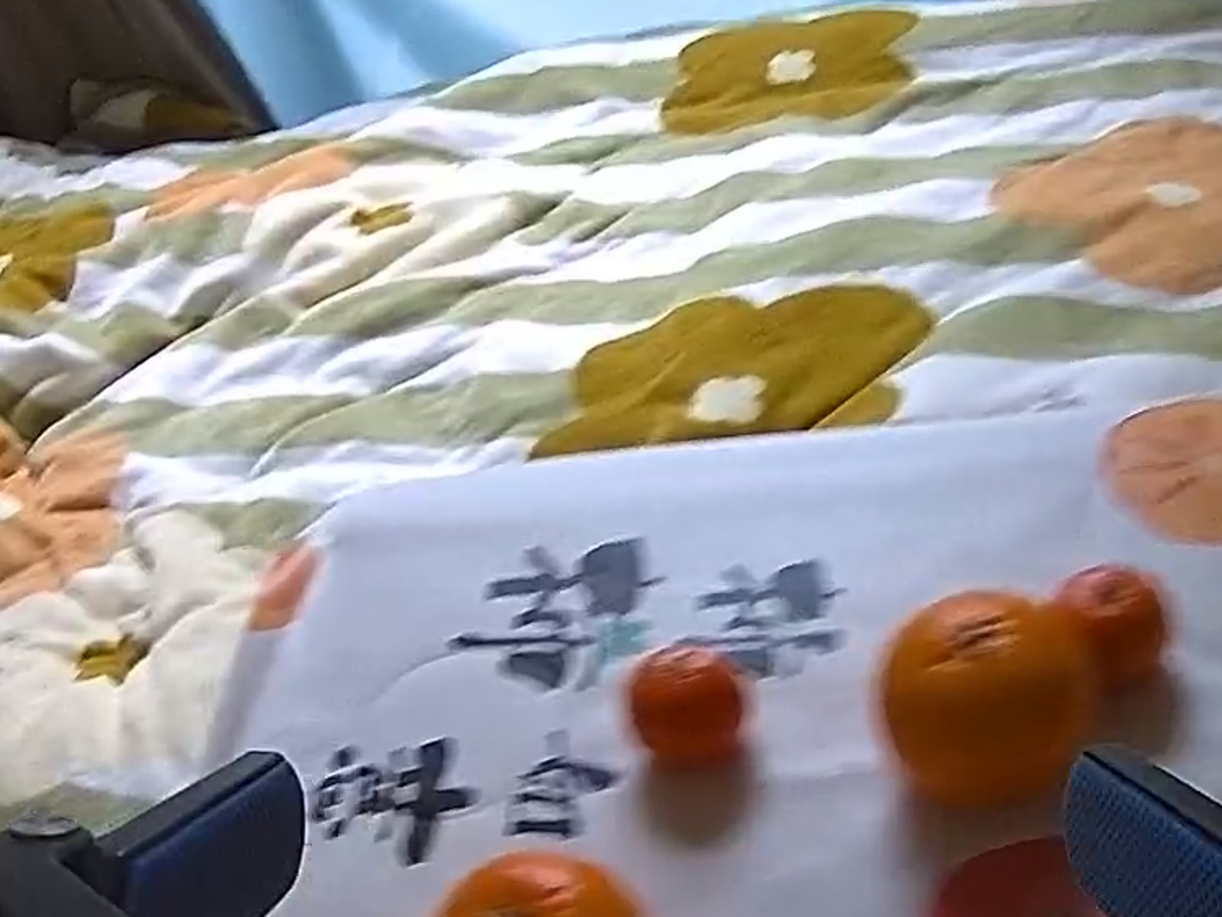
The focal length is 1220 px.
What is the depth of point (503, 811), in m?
0.357
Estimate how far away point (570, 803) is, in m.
0.356
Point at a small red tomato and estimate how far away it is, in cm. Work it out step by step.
Location: (690, 698)
Opposite edges: (686, 643), (686, 765)
Size in pixels = 765 - 643 = 122 px
Physical size: about 3.6 cm
Distance from the camera = focal length * physical size / size in pixels = 1220 * 3.6 / 122 = 36.0 cm
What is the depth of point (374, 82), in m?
1.683
